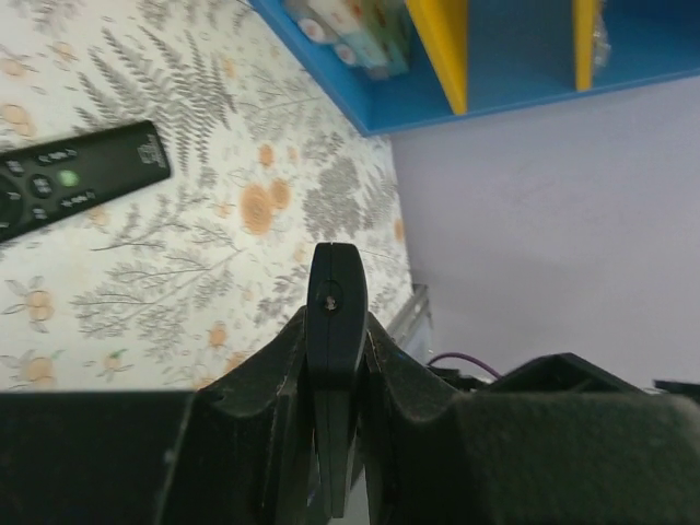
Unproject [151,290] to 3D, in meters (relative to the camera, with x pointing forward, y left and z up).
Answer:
(0.287, 0.128, -0.016)

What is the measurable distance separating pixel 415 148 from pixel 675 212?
0.39 meters

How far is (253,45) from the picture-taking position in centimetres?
39.1

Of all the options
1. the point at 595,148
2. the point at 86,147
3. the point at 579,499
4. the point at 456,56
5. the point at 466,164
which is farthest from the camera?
the point at 466,164

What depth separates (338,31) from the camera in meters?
0.44

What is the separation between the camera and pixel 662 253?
0.63 m

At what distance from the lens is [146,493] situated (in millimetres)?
30

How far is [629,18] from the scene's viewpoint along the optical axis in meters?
0.45

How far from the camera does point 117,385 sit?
0.26 m

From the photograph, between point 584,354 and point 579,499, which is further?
point 584,354

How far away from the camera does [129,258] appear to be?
274 mm

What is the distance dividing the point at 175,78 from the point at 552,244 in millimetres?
605

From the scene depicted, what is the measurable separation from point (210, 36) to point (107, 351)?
25.5cm

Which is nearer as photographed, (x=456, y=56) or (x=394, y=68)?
(x=456, y=56)

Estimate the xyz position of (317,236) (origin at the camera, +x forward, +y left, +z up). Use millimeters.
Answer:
(481, 26, 33)

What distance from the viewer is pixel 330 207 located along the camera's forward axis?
0.51 metres

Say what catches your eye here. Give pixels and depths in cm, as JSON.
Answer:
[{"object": "slim black remote control", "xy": [104, 173], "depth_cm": 24.5}]

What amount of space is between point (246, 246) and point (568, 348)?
0.62 m
